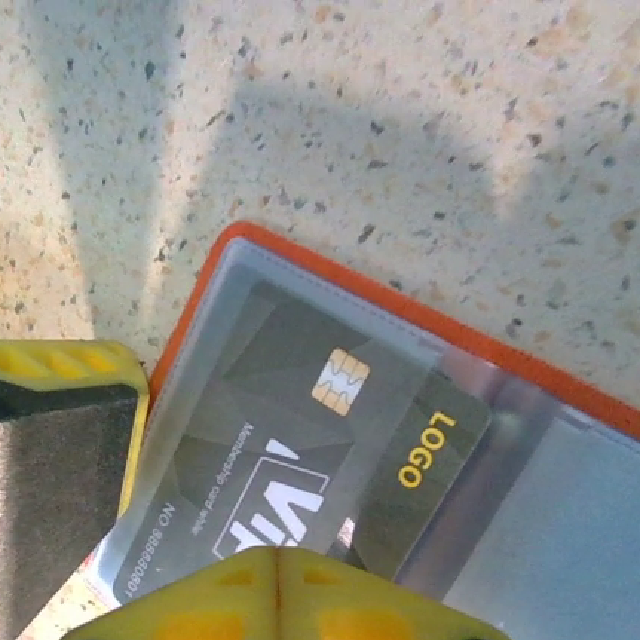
Input: From the viewpoint of the camera, is the half-pocketed credit card at (299,429) to the right or left of the card holder at (625,505)?
Output: left
Input: Can you tell me whether moving the gripper 4.8cm forward would bring its fingertips beyond the half-pocketed credit card at (299,429)? Yes or no?
Output: yes
